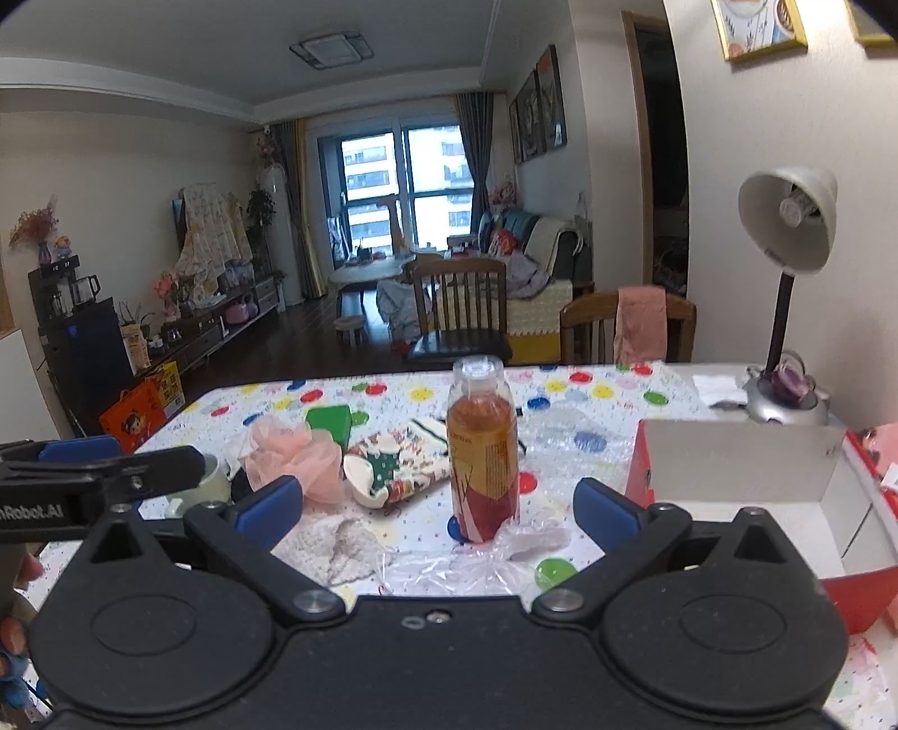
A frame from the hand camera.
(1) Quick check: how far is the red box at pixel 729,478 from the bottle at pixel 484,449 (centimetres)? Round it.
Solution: 28 centimetres
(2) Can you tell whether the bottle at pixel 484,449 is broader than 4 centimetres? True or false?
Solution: true
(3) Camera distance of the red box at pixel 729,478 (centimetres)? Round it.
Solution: 37 centimetres
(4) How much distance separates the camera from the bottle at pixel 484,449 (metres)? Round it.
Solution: 0.35 metres
